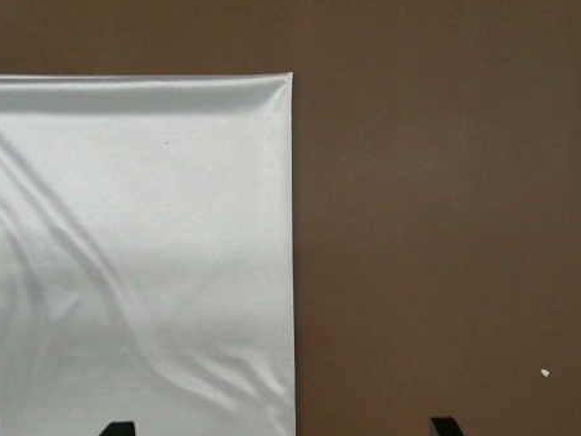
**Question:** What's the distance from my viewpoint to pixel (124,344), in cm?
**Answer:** About 60.4 cm

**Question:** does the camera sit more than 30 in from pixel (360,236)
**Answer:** Nope

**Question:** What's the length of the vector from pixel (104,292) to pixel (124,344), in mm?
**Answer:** About 66 mm

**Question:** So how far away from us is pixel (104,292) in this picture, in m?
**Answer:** About 0.605 m

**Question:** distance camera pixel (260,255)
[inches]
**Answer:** About 23.3 in

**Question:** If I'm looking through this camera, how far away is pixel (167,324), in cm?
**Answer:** About 60.0 cm

